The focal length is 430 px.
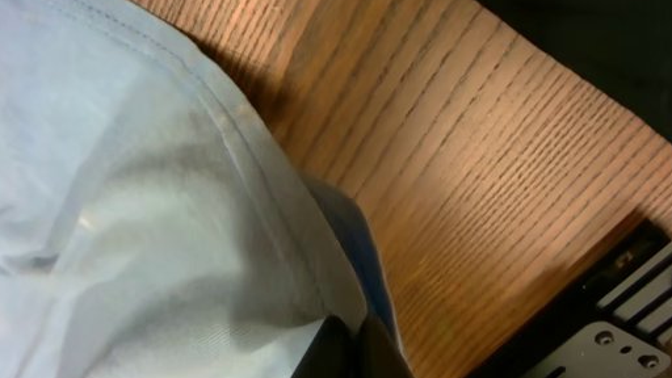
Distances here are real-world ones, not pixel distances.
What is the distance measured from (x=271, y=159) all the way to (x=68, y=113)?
3.74 inches

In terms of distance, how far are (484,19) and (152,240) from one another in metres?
0.164

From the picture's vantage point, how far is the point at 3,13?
161 mm

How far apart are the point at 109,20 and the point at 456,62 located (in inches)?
5.38

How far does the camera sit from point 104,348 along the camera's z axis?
20.0 centimetres

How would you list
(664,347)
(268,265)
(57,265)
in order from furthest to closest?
(664,347), (57,265), (268,265)

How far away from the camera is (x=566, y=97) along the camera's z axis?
7.22 inches

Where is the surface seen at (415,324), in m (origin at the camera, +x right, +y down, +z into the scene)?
(0.047, 0.080, 0.252)

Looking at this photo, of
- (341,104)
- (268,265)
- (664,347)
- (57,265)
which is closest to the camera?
(268,265)

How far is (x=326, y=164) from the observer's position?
19.7 centimetres

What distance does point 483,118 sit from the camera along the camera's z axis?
0.188 meters

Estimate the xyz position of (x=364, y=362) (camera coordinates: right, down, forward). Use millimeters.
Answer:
(5, 28, 70)

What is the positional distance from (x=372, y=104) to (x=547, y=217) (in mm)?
112

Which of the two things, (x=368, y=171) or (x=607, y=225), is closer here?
(x=368, y=171)

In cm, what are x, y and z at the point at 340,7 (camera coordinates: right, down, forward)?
(0.2, -7.0, 16.3)

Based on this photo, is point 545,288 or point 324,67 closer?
point 324,67

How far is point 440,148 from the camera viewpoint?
7.66 inches

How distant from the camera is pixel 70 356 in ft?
0.708

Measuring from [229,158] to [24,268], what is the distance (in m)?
0.132

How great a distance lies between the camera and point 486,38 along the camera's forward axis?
0.170 meters

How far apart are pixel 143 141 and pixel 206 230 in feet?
0.151

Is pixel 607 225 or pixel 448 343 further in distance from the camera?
pixel 448 343

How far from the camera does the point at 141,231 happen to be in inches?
7.21
